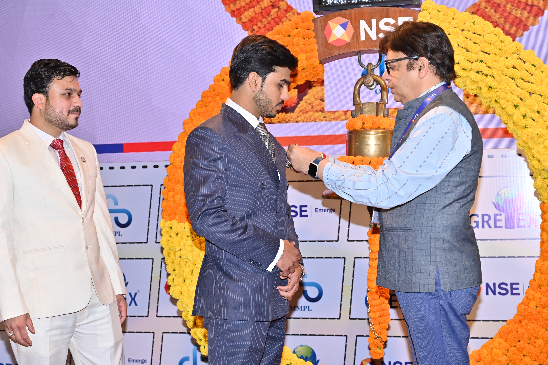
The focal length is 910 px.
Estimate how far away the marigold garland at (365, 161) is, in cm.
385.0
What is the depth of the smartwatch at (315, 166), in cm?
302.0
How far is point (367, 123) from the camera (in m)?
3.831
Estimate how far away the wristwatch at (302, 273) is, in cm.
297.0
